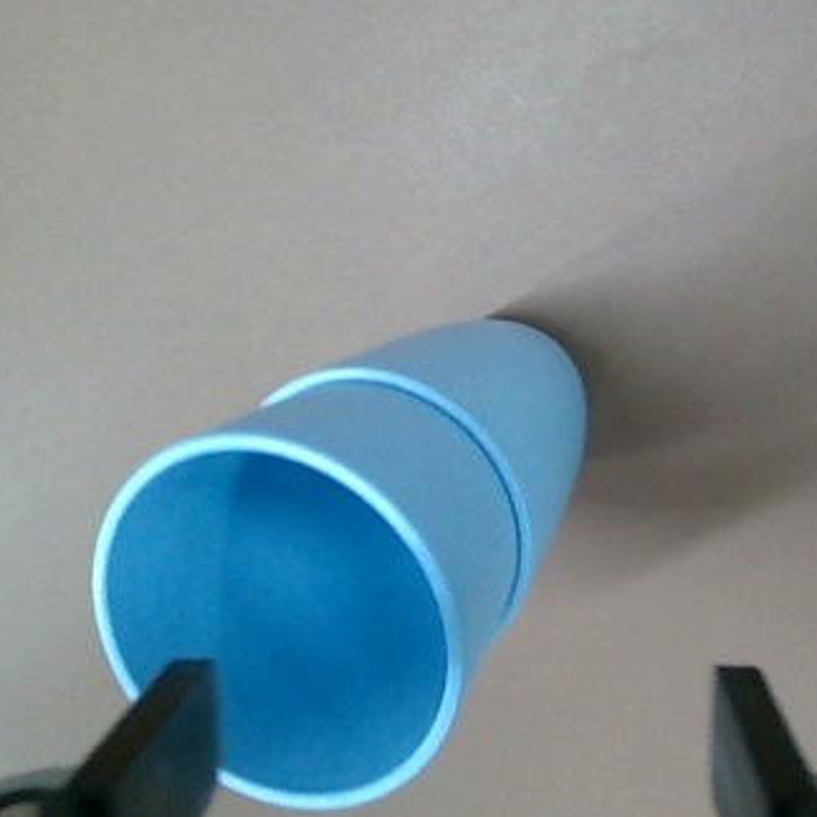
gripper axis vs the cup near (342, 567): inside 0.7in?
A. Yes B. No
Answer: B.
Is the cup near (342, 567) still farther away than 4in along the line the tool tip is pointing?
A. No B. Yes
Answer: A.
